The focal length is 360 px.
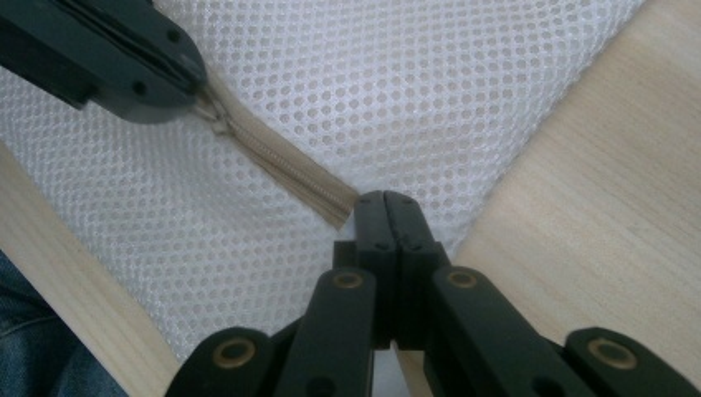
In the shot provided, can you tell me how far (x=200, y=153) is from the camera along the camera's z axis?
12.2cm

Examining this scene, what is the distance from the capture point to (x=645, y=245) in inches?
4.19

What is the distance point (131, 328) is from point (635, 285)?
0.530 feet

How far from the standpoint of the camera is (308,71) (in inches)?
4.86

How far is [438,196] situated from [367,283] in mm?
55

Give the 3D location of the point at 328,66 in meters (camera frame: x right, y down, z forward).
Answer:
(-0.007, -0.045, 0.123)

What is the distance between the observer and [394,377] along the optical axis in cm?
8.8

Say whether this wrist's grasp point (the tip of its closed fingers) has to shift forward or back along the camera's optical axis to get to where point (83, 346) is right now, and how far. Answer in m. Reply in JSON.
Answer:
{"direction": "forward", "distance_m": 0.097}

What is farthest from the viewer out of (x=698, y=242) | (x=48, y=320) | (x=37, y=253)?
(x=48, y=320)

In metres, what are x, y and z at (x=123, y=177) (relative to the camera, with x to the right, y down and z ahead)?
(-0.081, -0.007, 0.128)

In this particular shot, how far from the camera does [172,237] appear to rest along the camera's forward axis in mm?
121

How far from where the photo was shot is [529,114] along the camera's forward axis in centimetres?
11.2

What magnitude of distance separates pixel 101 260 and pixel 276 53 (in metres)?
0.095

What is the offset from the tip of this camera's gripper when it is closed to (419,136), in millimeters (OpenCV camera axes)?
(13, -26, 2)

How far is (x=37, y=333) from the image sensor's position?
0.660 feet

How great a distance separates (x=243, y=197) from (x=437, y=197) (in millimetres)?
63

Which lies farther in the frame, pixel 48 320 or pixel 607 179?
pixel 48 320

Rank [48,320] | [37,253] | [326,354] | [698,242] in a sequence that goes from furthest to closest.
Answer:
[48,320] → [37,253] → [698,242] → [326,354]

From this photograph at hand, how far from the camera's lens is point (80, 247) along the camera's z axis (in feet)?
0.422

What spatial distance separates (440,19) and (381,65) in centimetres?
2.6

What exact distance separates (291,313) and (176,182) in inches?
2.47

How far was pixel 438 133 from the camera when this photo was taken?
0.372ft

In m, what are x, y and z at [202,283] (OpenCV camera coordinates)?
(-0.048, 0.028, 0.117)

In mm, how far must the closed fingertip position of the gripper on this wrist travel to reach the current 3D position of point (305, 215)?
24

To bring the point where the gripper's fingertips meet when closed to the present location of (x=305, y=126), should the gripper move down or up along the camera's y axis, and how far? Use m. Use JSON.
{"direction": "up", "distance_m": 0.030}

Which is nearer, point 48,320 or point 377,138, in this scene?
point 377,138
